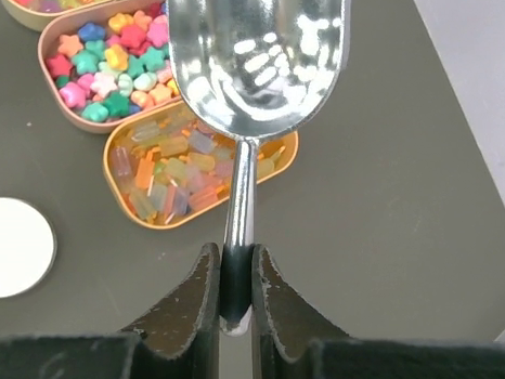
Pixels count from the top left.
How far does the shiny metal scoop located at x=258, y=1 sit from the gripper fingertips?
The shiny metal scoop located at x=258, y=1 is 8.3 cm away.
